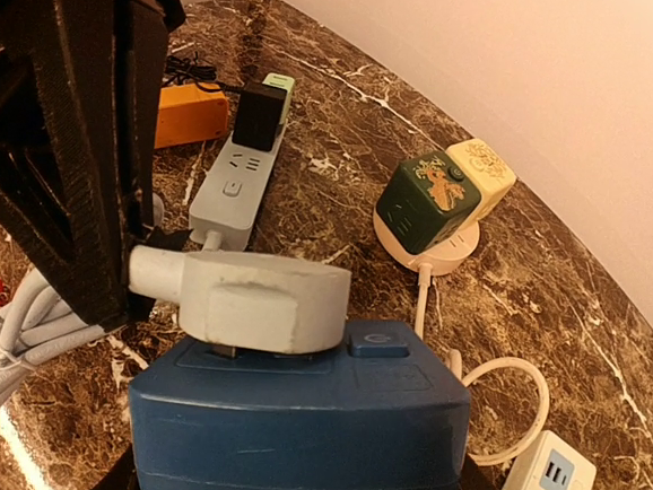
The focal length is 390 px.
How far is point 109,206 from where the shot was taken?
0.074 m

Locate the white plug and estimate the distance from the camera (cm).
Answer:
(254, 303), 6.6 cm

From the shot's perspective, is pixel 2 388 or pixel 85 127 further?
pixel 2 388

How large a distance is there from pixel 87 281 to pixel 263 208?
25.9 cm

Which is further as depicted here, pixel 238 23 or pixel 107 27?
pixel 238 23

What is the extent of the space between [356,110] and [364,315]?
0.265 meters

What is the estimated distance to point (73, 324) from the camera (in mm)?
101

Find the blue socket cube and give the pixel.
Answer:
[293,421]

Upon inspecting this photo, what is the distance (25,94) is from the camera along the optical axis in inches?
2.76

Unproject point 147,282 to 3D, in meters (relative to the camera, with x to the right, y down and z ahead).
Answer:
(-0.039, 0.008, 0.078)

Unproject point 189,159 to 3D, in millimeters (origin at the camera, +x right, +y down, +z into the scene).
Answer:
(-127, -79, 338)

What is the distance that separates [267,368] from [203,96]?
1.041ft

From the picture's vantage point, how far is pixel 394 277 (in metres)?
0.330

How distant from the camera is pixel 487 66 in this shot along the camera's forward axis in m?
0.464

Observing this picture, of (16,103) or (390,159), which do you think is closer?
(16,103)

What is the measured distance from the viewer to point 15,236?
0.243 ft

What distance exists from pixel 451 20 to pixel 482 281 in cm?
36.6

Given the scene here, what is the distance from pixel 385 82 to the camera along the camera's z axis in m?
0.509

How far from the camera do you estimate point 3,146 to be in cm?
7.9
